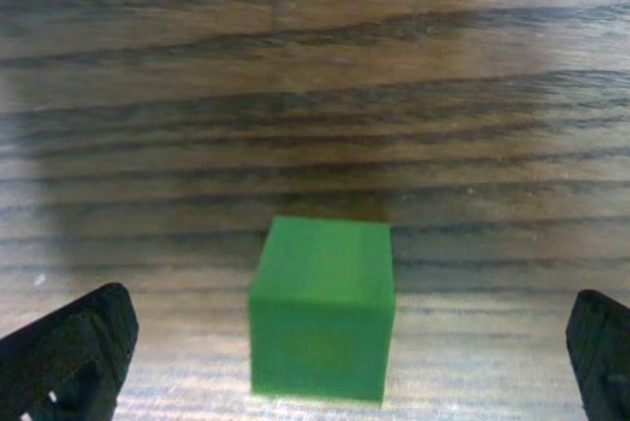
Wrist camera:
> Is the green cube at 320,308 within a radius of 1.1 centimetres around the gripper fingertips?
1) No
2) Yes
1
